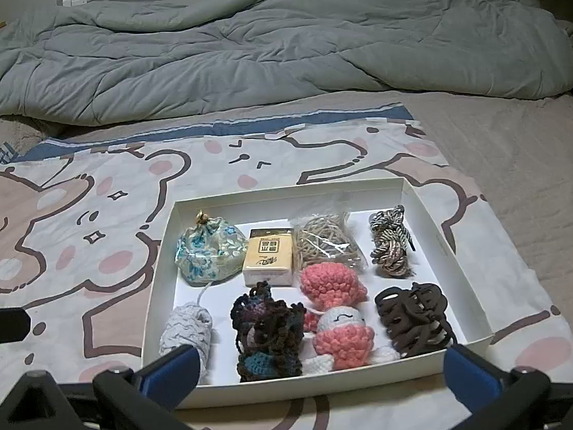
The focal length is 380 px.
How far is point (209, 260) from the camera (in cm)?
42.4
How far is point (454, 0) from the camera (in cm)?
100.8
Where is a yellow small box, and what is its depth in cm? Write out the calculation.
Pixel: (269, 254)
Opposite edges: (245, 257), (292, 257)
Size in the image = 292 - 245 = 47 px
Physical size ≈ 5.4 cm
Distance = focal length × physical size / size in the image = 380 × 5.4 / 47 = 43.7 cm
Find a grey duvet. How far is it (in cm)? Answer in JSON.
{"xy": [101, 60], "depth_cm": 77.1}
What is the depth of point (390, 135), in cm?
68.1
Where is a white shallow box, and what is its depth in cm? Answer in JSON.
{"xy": [266, 208], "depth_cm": 50.7}
